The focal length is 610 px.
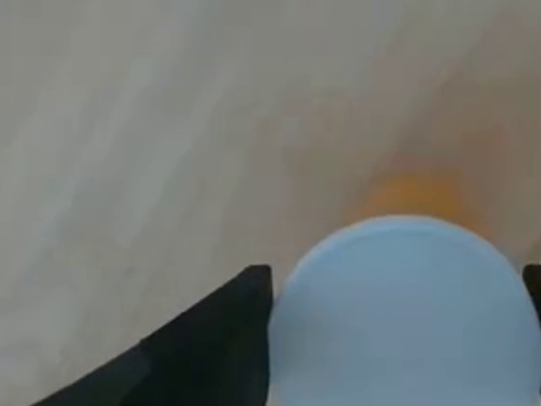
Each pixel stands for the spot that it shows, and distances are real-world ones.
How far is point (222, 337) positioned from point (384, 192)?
0.322 ft

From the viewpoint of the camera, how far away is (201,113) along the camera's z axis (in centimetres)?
17.3

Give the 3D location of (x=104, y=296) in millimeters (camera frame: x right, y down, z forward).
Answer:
(-49, 28, 191)

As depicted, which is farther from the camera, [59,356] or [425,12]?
[59,356]

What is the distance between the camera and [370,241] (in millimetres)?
97

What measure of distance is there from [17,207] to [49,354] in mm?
47

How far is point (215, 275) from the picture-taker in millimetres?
183

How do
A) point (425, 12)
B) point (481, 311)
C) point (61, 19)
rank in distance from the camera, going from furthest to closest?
point (61, 19), point (425, 12), point (481, 311)

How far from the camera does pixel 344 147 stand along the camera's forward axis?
0.546ft

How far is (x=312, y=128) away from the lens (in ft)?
0.548

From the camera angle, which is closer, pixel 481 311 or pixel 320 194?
pixel 481 311

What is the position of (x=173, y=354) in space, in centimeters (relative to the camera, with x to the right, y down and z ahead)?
(-1.1, 1.8, 7.4)

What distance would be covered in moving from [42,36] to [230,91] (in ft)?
0.180

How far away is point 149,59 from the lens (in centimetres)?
17.2

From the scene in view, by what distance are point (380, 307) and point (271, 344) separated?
1.9cm

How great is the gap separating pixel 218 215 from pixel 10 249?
66 millimetres

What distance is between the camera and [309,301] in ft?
0.327

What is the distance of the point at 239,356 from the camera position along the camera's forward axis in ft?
0.276

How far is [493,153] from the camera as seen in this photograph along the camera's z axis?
0.159 metres

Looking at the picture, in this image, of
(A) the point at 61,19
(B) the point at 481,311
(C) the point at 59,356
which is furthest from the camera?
(C) the point at 59,356

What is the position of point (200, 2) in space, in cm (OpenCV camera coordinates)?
(-1.8, -5.4, 16.6)

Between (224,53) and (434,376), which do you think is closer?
(434,376)

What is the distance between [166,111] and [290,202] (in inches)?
1.68
